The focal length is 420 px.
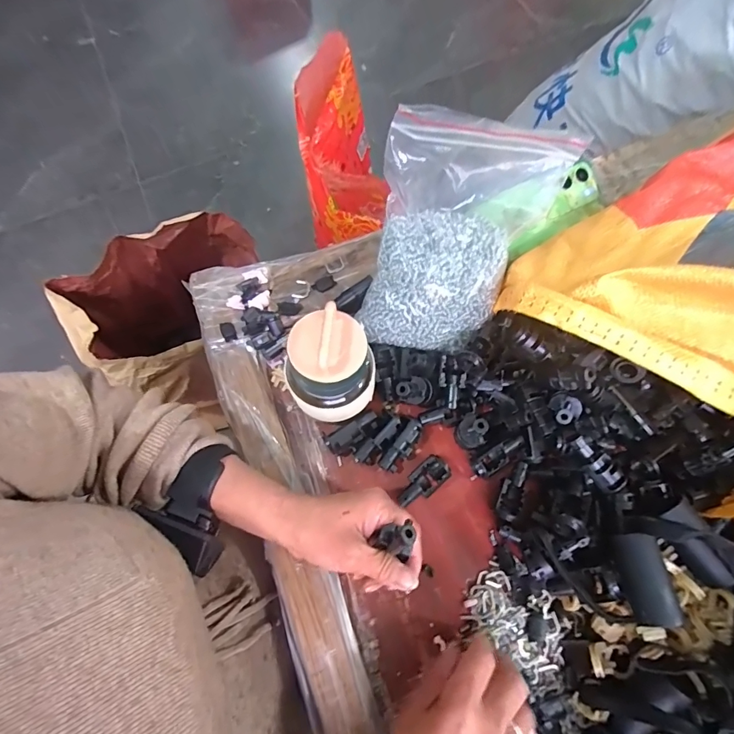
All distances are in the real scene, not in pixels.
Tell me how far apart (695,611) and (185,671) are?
361mm

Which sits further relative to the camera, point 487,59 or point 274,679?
point 487,59

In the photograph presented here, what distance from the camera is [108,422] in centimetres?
30.8

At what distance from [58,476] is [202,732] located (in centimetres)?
17.8

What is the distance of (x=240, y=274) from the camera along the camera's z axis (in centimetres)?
44.4

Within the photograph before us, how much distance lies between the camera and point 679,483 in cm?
35.4

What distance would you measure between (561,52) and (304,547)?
2.073 m

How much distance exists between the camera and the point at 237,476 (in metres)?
0.316

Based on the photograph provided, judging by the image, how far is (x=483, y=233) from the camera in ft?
1.206

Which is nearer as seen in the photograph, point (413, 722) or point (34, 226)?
point (413, 722)

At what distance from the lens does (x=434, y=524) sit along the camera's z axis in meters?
0.380

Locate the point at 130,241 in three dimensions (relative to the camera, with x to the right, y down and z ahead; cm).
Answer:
(-38.8, -20.6, 68.6)

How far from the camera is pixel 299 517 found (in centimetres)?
29.7

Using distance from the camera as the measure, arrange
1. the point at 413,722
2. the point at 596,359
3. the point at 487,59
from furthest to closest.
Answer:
the point at 487,59 > the point at 596,359 > the point at 413,722

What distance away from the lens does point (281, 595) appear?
0.349 meters

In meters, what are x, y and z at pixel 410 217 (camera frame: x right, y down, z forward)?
(0.039, -0.134, 0.374)

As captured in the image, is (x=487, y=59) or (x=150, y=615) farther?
(x=487, y=59)

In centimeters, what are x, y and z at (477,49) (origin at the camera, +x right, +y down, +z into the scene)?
(42.7, -122.8, 161.3)

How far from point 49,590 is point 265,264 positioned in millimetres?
332

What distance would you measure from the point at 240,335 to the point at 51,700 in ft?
0.981

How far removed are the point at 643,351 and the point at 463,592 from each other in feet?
0.800

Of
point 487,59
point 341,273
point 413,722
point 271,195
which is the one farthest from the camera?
point 487,59

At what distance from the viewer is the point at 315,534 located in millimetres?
290
